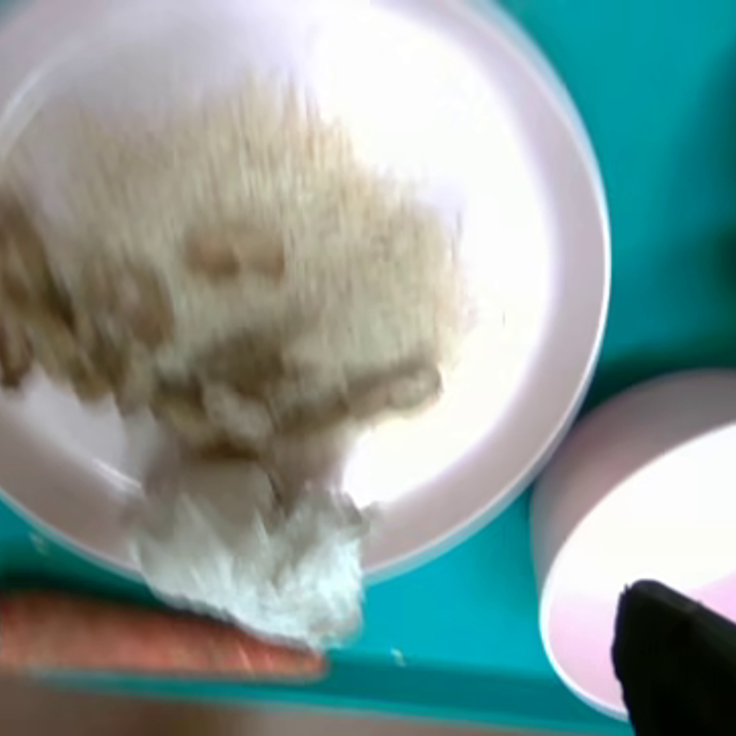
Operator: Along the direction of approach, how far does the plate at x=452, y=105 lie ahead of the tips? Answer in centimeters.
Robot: ~10.7 centimeters.
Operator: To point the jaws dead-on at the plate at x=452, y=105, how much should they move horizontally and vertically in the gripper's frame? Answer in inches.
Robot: Right: 1.5 inches / up: 2.3 inches.
